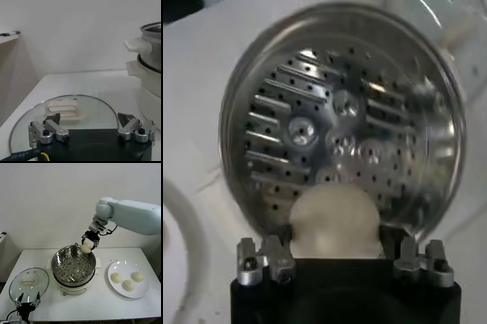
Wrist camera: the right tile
- Range to the point at x=444, y=115? Round it.
- 38 centimetres.
- Range to the point at x=440, y=22? Round it.
- 57 centimetres.
- Depth reading at the point at x=375, y=269? Round it.
- 16 centimetres.
- Which of these two is further from the camera: the point at x=474, y=135, the point at x=237, y=79?
- The point at x=474, y=135.
- Would the point at x=404, y=62 be farther from the viewpoint than the point at x=457, y=201?
- No.
